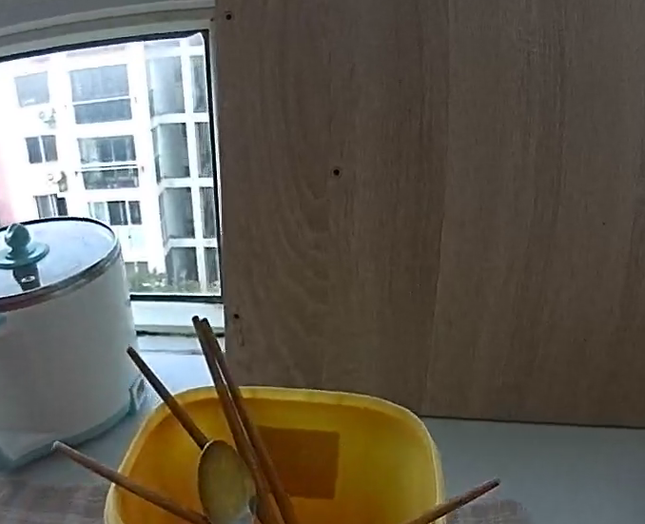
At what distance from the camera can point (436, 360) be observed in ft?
1.60

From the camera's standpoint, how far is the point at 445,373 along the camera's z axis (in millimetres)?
491

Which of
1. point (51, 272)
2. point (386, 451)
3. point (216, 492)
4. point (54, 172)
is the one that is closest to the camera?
point (216, 492)

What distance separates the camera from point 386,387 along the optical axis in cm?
49.7

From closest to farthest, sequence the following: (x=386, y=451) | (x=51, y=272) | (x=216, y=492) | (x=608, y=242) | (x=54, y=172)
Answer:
1. (x=216, y=492)
2. (x=386, y=451)
3. (x=51, y=272)
4. (x=608, y=242)
5. (x=54, y=172)

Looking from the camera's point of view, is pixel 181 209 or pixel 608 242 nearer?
pixel 608 242

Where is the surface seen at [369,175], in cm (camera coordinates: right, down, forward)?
(3.7, -6.7, 44.8)

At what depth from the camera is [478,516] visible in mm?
389

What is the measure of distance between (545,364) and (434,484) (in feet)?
0.94

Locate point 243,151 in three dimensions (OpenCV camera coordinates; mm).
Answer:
(-59, -86, 448)

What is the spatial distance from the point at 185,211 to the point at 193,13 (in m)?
0.21

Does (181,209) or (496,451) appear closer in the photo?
(496,451)

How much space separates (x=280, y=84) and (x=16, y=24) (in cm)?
24.3

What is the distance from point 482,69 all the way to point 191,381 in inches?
14.88

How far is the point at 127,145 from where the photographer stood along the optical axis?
1.854 ft

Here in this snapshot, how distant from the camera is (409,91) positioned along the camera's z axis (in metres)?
0.43

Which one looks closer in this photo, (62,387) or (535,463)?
(62,387)

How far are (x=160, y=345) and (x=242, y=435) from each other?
1.090ft

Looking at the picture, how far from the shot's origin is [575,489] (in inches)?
16.72

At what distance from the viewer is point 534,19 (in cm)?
41.0

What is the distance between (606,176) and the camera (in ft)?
1.44

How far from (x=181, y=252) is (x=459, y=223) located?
30.2 centimetres

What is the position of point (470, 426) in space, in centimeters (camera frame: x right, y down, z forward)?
(13.4, 14.0, 49.4)
